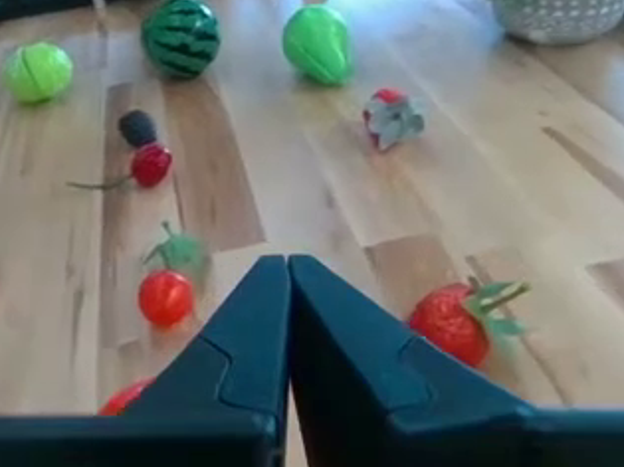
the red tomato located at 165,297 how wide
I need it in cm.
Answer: 2.4 cm
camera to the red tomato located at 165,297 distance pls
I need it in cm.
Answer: 28.8 cm
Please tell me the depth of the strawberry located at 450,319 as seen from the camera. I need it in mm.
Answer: 247 mm
